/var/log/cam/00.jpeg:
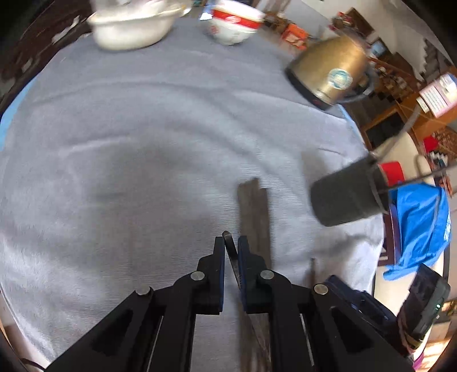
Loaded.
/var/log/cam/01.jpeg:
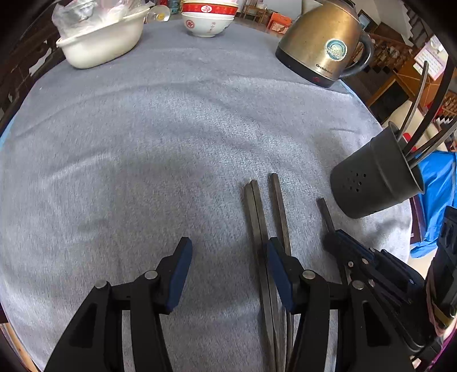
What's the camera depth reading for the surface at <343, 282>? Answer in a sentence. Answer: I'd say 0.138 metres.
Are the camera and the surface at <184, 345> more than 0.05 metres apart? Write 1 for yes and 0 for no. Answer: 1
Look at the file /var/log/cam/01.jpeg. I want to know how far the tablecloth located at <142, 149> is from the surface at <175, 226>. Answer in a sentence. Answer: The distance is about 0.076 metres.
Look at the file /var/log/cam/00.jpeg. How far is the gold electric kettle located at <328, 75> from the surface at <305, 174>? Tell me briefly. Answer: About 0.244 metres apart.
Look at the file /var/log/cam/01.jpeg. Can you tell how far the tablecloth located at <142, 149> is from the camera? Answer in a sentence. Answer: I'd say 0.141 metres.
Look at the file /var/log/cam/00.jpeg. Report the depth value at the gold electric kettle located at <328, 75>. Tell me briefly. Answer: Somewhere near 0.258 metres.
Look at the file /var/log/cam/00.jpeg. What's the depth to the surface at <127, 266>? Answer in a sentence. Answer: That's 0.126 metres.
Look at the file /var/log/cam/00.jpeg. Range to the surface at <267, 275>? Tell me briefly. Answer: Roughly 0.076 metres.
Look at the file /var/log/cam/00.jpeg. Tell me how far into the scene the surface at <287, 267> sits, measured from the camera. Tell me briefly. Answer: Depth: 0.183 metres.
